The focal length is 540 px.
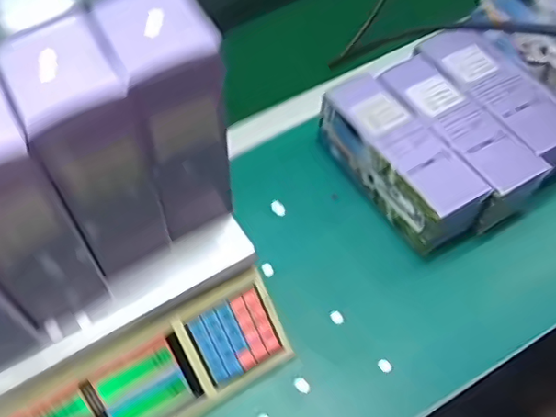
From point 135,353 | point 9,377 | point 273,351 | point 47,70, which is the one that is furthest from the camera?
point 273,351

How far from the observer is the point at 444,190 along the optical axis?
0.537m

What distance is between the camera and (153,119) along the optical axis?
0.381 metres

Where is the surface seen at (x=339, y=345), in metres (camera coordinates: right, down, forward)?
(0.060, 0.138, 0.552)

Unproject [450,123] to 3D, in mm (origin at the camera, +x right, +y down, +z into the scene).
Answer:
(178, -89, 585)

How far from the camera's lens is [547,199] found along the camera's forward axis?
0.633m

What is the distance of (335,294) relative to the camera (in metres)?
0.584

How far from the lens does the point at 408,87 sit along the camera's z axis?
0.611 meters

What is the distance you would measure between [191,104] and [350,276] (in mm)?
300

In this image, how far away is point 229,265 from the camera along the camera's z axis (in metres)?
0.479

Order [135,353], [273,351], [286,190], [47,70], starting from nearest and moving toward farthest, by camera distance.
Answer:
1. [47,70]
2. [135,353]
3. [273,351]
4. [286,190]

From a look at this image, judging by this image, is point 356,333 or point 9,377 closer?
point 9,377

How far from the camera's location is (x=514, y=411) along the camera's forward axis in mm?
1088

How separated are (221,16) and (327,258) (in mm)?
1826

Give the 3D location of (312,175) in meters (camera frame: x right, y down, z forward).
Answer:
(0.037, -0.038, 0.627)

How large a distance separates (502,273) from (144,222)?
15.58 inches

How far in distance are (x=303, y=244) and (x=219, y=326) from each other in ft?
0.519

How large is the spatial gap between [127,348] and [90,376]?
0.038 meters

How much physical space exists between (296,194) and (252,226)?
6.3cm

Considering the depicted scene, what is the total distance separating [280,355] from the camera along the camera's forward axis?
20.03 inches

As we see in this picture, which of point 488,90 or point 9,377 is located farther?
point 488,90

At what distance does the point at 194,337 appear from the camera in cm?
47.4
